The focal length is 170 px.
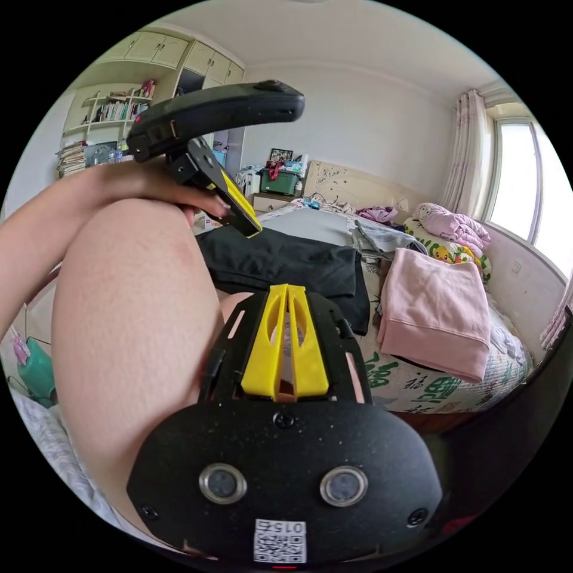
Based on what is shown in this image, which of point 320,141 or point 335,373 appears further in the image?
point 320,141

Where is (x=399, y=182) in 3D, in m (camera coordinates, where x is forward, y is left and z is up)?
(1.904, -1.705, 1.658)

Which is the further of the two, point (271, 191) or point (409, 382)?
point (271, 191)

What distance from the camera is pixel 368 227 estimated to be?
842 millimetres

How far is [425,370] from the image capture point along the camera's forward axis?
0.319 m

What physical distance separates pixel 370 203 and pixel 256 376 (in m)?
2.799

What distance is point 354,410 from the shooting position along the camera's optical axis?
0.045 metres

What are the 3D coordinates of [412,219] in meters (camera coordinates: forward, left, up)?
(1.608, -1.527, 0.877)

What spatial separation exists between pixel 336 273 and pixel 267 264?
0.194 meters

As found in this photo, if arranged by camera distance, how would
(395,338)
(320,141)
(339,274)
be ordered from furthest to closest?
(320,141) > (339,274) > (395,338)

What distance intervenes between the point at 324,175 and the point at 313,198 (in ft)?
1.939

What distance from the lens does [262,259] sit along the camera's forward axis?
46.2cm

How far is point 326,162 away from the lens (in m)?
2.095

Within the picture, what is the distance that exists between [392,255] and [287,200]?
1826mm

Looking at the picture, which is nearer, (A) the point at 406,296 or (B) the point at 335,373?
(B) the point at 335,373

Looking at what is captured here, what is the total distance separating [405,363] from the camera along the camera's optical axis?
336 millimetres

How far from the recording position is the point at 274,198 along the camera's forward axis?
2.094 meters

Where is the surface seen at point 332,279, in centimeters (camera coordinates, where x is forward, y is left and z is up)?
(42.9, -11.7, 3.2)

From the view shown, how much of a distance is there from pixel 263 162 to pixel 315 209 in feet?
4.934

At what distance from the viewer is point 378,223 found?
1.891m

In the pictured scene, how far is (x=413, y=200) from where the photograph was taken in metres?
1.949

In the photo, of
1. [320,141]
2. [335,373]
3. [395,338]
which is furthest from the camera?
[320,141]

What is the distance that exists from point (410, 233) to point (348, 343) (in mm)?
2034
